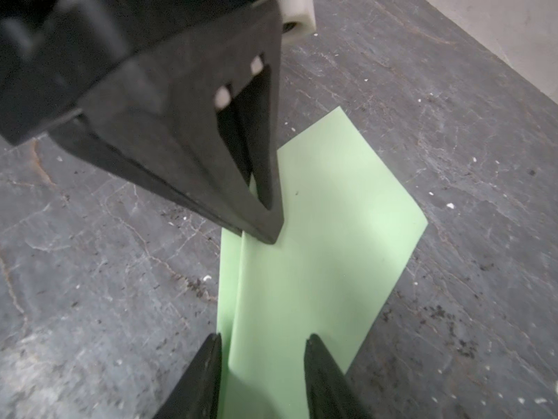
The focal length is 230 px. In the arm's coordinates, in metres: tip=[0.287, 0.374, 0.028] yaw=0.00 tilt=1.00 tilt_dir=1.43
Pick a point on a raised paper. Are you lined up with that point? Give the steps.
Raised paper: at (324, 261)
Going straight down, the gripper lands at: (255, 345)
Offset right in the image ≈ 0.039 m
Offset up in the image ≈ 0.039 m
Image right, in the arm's axes = (cos(yaw), sin(yaw)) = (cos(0.00), sin(0.00)) = (1.000, 0.000)
Image up, in the arm's axes = (-sin(yaw), cos(yaw)) = (0.000, 1.000)
Move = offset right × image right + offset up × image up = 0.039 × (1.000, 0.000) + 0.039 × (0.000, 1.000) = (0.039, 0.039) m
New position = tip + move = (0.287, 0.374) + (0.039, 0.039) = (0.326, 0.413) m
Length of the move = √(0.039² + 0.039²) = 0.055 m
Lined up (within 0.02 m)? 0.055 ≥ 0.02, so no
